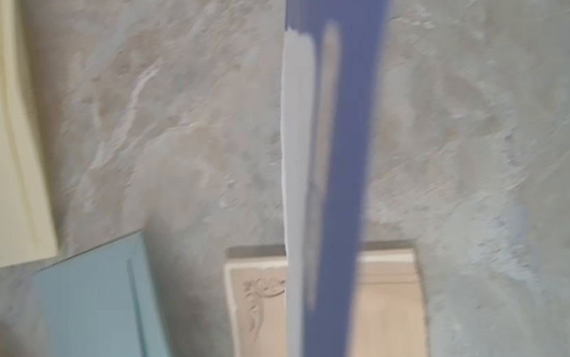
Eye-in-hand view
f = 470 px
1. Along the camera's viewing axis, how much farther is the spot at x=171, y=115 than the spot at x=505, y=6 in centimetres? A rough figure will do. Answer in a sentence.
The front-to-back separation from the spot at x=505, y=6 back to the spot at x=171, y=115 is 9 cm.
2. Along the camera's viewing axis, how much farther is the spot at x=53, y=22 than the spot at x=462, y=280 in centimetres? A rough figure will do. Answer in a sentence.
The front-to-back separation from the spot at x=462, y=280 back to the spot at x=53, y=22 is 10 cm.
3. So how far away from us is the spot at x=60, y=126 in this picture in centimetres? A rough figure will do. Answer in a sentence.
The spot at x=60, y=126 sits 37 cm from the camera.
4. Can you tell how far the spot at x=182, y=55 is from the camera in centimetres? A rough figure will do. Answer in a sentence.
The estimated depth of the spot at x=182, y=55 from the camera is 32 cm.
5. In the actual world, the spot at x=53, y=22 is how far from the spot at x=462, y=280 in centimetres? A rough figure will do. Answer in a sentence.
The 3D distance between the spot at x=53, y=22 and the spot at x=462, y=280 comes to 34 cm.
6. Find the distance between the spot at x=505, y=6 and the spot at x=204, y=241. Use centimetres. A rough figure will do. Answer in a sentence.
Going straight from the spot at x=505, y=6 to the spot at x=204, y=241 covers 23 cm.
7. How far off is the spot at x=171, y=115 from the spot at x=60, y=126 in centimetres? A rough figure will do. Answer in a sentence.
The distance of the spot at x=60, y=126 from the spot at x=171, y=115 is about 10 cm.
